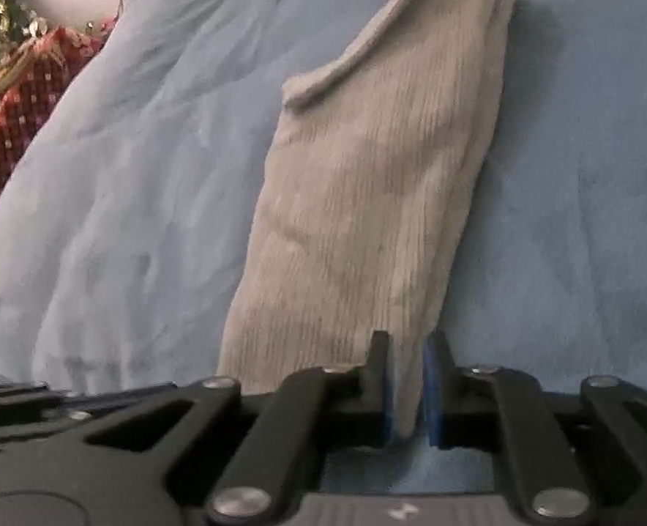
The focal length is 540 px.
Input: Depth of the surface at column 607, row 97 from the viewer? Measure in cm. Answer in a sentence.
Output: From the viewpoint of this photo, the surface at column 607, row 97 is 17.5 centimeters away.
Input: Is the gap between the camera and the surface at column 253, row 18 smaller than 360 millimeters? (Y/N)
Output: N.
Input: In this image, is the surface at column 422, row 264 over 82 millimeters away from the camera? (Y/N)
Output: Y.
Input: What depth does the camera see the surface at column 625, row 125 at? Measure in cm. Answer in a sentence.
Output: The camera sees the surface at column 625, row 125 at a depth of 16.6 centimeters.
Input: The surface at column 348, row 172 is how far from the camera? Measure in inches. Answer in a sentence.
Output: The camera is separated from the surface at column 348, row 172 by 7.1 inches.
